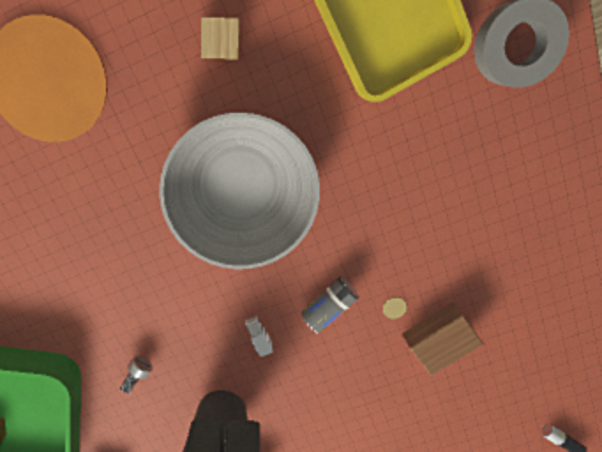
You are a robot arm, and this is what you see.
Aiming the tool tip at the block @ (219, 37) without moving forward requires 1 inch left and 6 inches up.
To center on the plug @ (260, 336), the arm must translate right.
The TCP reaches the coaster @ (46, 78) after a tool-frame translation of 6 inches left, 5 inches up and 12 inches forward.
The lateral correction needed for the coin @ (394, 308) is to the right.
